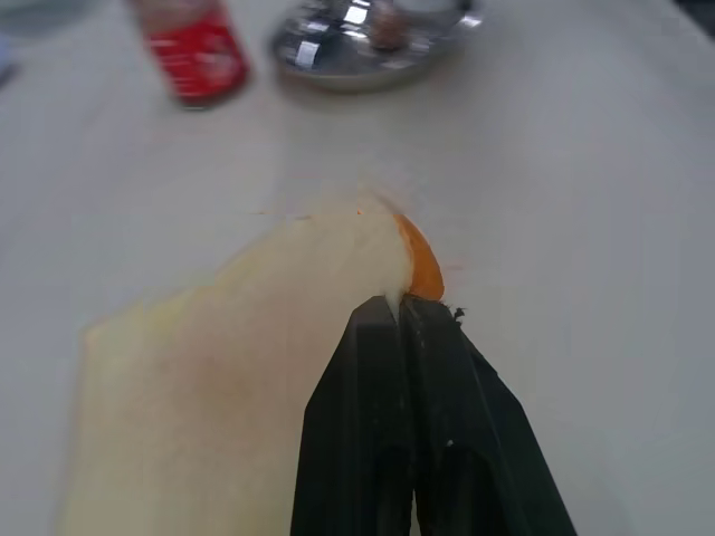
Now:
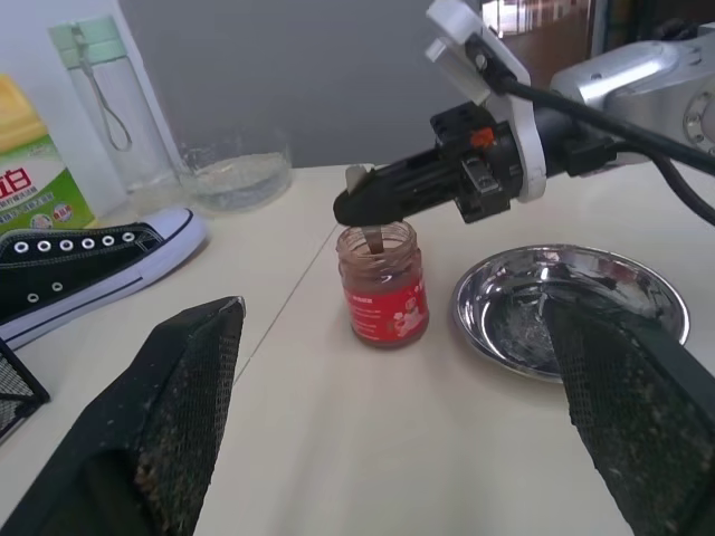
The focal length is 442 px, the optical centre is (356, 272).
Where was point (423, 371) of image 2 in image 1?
[249, 113]
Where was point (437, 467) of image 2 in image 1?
[256, 177]
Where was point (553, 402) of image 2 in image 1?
[366, 104]
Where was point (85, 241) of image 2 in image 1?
out of view
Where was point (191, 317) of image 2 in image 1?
on the gripper
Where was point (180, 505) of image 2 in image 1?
on the gripper
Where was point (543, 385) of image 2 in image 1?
[359, 95]
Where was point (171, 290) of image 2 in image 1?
out of view
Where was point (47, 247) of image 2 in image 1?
out of view
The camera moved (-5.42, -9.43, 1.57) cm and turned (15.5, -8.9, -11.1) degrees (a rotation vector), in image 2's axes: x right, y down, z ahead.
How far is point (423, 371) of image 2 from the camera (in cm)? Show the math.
Match in image 1: (249, 113)
Lens distortion: small
With the camera's turn undone = (249, 113) rotated by (-15.5, 8.9, 11.1) degrees = (342, 231)
Parallax in y = 231 - 371 = -140 px
Pixels from centre = 231 - 272 = -41 px
Depth = (focal length * move down - pixels from centre * move ahead) / parallax = (442 * (-9.43) - (-41) * 1.57) / (-140) = (-4168.06 - (-64.37)) / (-140) = -4103.69 / (-140) = 29.3 cm
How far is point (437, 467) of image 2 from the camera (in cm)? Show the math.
Match in image 1: (256, 177)
Lens distortion: small
With the camera's turn undone = (256, 177) rotated by (-15.5, 8.9, 11.1) degrees = (336, 288)
Parallax in y = 288 - 467 = -179 px
Pixels from centre = 288 - 272 = 16 px
Depth = (focal length * move down - pixels from centre * move ahead) / parallax = (442 * (-9.43) - 16 * 1.57) / (-179) = (-4168.06 - 25.12) / (-179) = -4193.18 / (-179) = 23.4 cm
